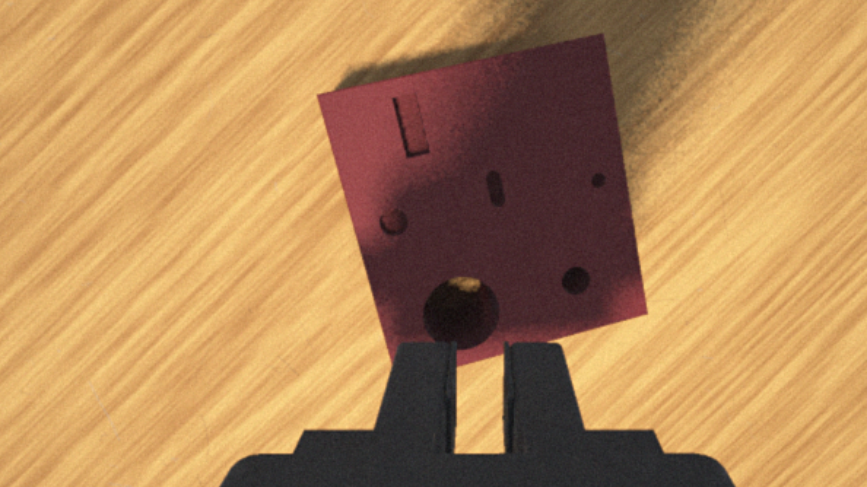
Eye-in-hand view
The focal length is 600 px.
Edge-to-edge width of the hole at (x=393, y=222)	9mm
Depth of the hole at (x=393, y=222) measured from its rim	5mm
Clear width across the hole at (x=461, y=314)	27mm
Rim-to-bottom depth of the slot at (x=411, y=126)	7mm
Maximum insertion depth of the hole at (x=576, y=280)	14mm
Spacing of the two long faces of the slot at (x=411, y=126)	8mm
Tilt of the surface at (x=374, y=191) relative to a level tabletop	0 deg
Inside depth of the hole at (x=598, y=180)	3mm
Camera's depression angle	76 deg
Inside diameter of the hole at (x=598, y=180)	5mm
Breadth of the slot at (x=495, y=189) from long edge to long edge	5mm
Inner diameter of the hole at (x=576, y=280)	10mm
